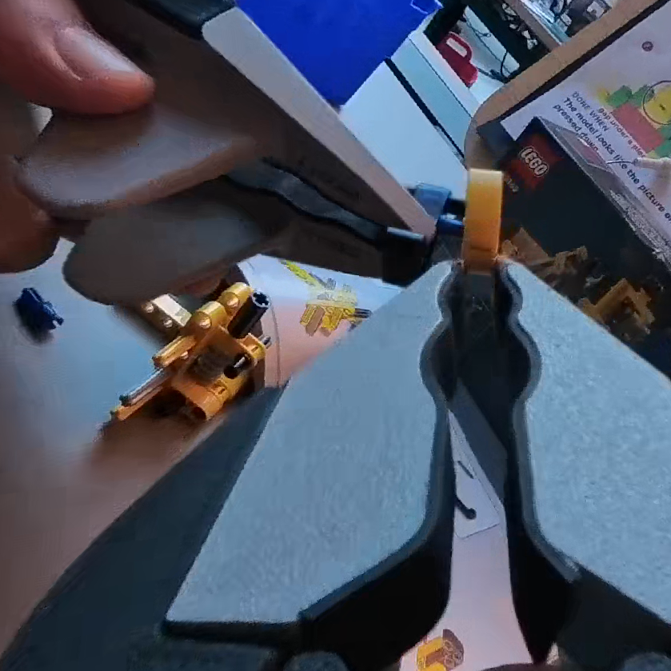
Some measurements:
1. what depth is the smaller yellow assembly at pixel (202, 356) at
22.9 cm
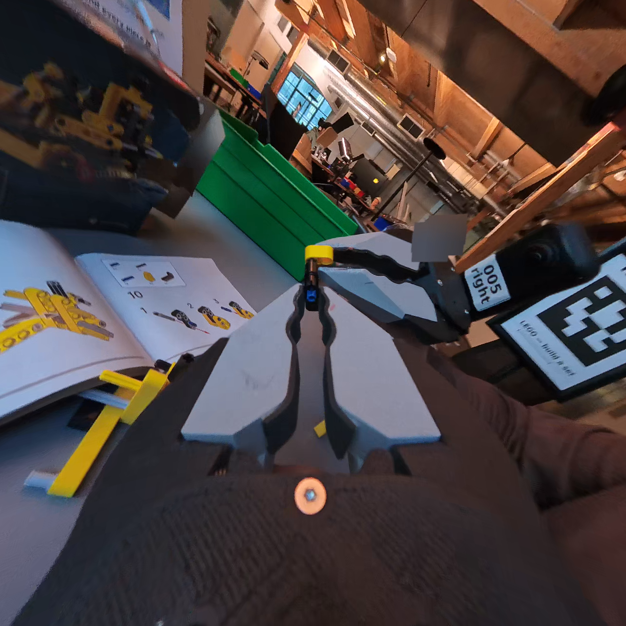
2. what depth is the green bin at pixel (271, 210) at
36.9 cm
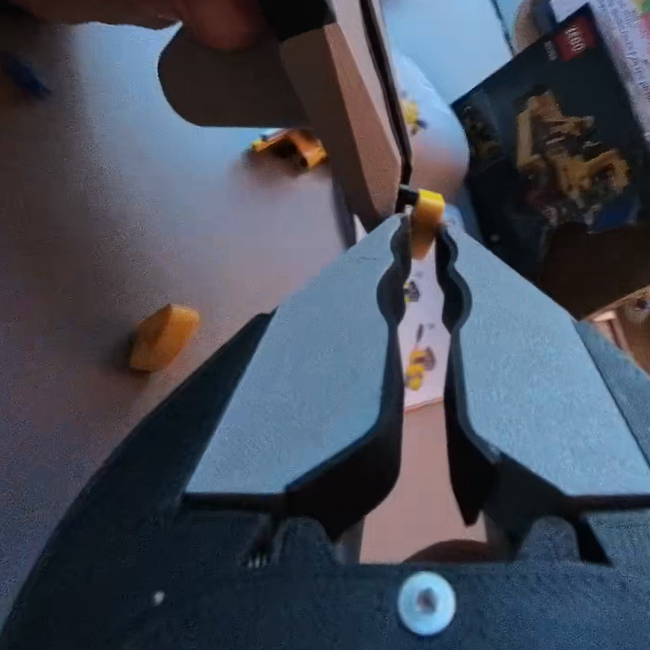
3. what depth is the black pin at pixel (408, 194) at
14.3 cm
